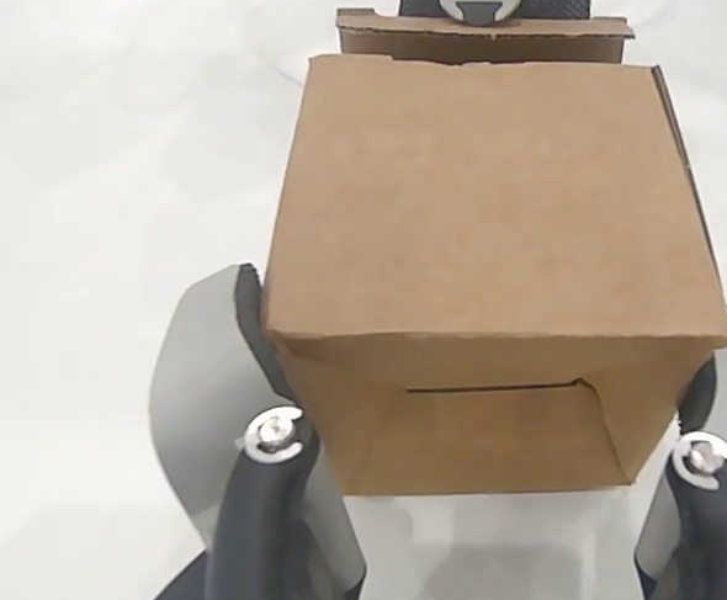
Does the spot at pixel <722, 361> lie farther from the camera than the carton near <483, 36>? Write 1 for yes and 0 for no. 0
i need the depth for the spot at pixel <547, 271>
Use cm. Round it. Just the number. 10
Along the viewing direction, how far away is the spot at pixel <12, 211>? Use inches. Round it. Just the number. 9
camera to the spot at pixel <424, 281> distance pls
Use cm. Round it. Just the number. 10
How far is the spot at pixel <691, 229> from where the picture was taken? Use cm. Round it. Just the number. 10
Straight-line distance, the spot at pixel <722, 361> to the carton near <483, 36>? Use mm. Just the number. 103
